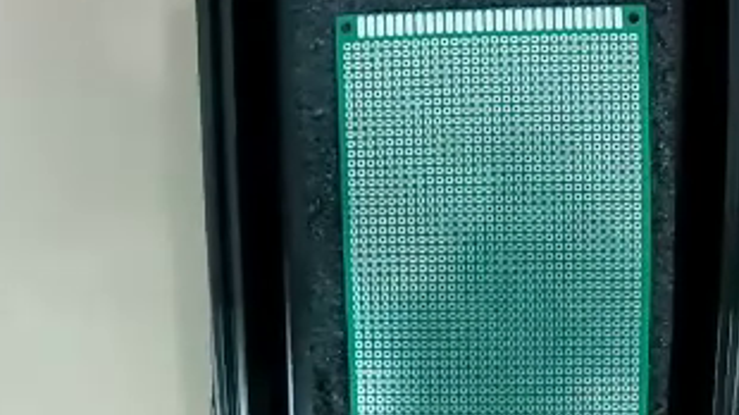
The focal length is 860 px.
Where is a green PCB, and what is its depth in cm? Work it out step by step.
Location: (494, 160)
Edge pixels: (344, 237), (647, 232)
Apparent span = sqrt((647 - 344)**2 + (237 - 232)**2) = 303 px
Real span ~ 7.8 cm
Distance from the camera = focal length * real span / apparent span = 860 * 7.8 / 303 = 22.1 cm
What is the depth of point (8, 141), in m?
0.247
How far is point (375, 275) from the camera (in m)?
0.222
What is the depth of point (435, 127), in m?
0.215
